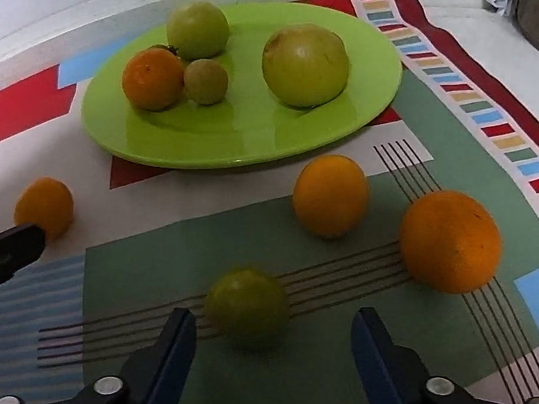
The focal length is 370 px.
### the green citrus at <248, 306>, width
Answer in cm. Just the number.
2.8

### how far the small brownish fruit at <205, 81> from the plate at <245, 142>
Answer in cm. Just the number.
5.6

